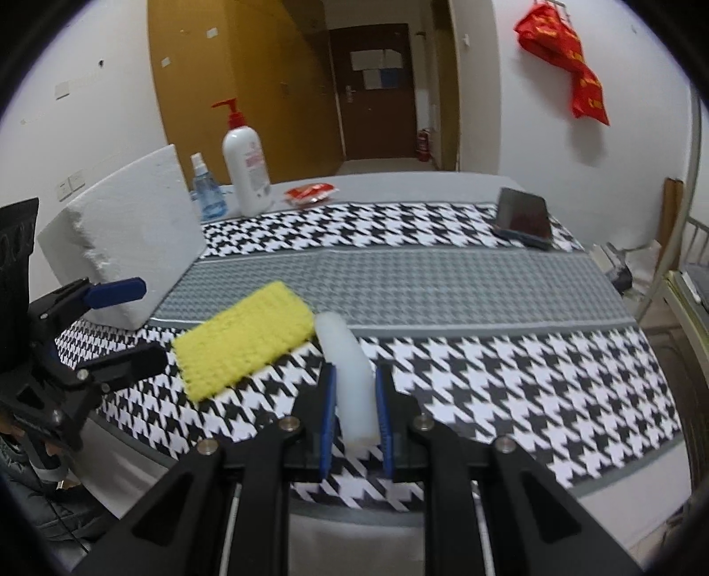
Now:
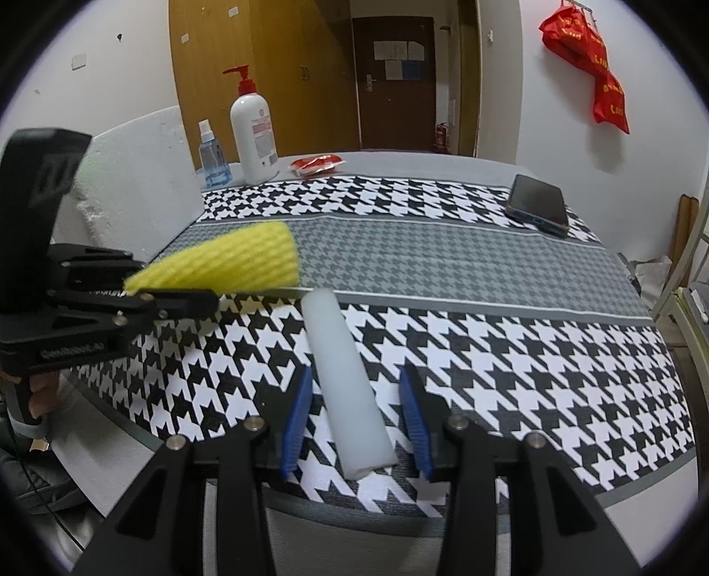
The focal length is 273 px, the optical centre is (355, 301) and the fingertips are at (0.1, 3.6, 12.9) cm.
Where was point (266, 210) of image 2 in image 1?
[268, 245]
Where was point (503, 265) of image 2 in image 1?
[493, 287]
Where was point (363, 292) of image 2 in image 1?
[371, 325]
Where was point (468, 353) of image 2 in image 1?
[465, 373]
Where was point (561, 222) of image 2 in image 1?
[545, 236]
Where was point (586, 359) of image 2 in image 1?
[570, 367]
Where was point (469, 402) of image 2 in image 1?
[469, 415]
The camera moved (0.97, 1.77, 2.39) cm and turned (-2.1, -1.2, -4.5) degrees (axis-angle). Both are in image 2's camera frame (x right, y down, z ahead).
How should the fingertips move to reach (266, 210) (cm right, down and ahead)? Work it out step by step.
Match in image 1: (268, 245)
Lens distortion: too large to triangulate
Depth ≈ 29.4 cm
Right of the camera ≈ -10.3 cm
Down from the camera ≈ -10.7 cm
Offset = (right, down, depth) - fingertips = (-10.3, -10.7, 29.4) - (0.1, 3.6, 12.9) = (-10.4, -14.3, 16.5) cm
Between the fingers? no
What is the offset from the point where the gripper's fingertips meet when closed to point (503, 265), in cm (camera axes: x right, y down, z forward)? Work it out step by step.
Match in image 1: (493, 287)
Lens distortion: too large to triangulate
Depth ≈ 18.9 cm
Right of the camera ≈ 11.6 cm
Down from the camera ≈ -2.8 cm
Offset = (right, down, depth) - fingertips = (11.6, -2.8, 18.9) - (0.1, 3.6, 12.9) = (11.5, -6.4, 6.0) cm
Between the fingers? no
